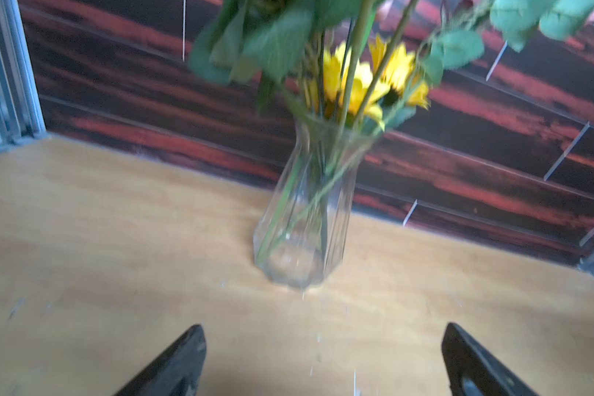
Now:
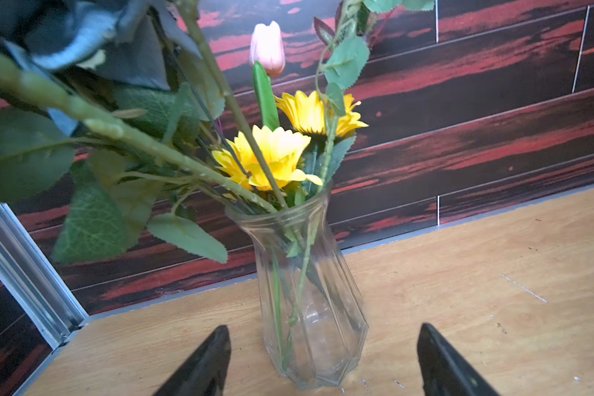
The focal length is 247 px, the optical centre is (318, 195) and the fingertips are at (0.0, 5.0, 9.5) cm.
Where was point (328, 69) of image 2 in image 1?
[437, 44]
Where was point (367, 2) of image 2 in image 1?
[492, 13]
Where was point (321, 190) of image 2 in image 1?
[376, 134]
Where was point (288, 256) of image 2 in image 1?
[322, 171]
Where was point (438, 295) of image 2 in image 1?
[390, 268]
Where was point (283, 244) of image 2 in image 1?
[323, 158]
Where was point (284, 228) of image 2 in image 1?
[335, 144]
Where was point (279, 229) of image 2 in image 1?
[331, 142]
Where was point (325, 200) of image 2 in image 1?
[369, 146]
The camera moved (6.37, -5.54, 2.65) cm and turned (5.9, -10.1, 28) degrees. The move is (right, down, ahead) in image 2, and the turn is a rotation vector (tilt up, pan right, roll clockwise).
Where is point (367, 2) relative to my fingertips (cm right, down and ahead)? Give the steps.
In image 1: (492, 13)
Lens distortion: small, but non-square pixels can throw off triangulation
Depth ≈ 15.9 cm
Right of the camera ≈ 3.1 cm
Down from the camera ≈ -11.7 cm
Offset = (right, down, depth) − fingertips = (3.1, -11.7, 15.9) − (0.0, 5.0, 9.5) = (3.1, -16.7, 6.4) cm
Would closing now pinch that exact spot? no
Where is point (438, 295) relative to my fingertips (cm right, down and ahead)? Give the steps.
In image 1: (390, 268)
Lens distortion: small
Corrected for the turn = (390, 268) rotated by (-5.9, 10.1, -28) degrees = (478, 244)
Parallax in y = 244 − 295 = -51 px
Pixels from centre = 244 − 195 = 49 px
Depth = (focal length × move down − pixels from centre × move ahead) / parallax = (247 × (-5.54) − 49 × 2.65) / (-51) = (-1368.38 − 129.85) / (-51) = -1498.23 / (-51) = 29.4 cm
Right of the camera ≈ 14.2 cm
Down from the camera ≈ 11.1 cm
Offset = (right, down, depth) − fingertips = (14.2, 11.1, 29.4) − (0.0, 5.0, 9.5) = (14.2, 6.1, 19.9) cm
Would closing now pinch that exact spot? no
